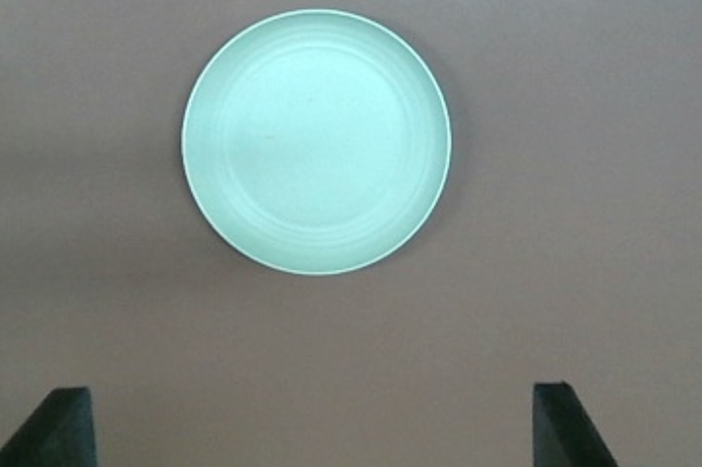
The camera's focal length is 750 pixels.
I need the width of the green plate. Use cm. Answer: 22.9 centimetres
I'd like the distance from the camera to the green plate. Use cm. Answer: 64.4 centimetres
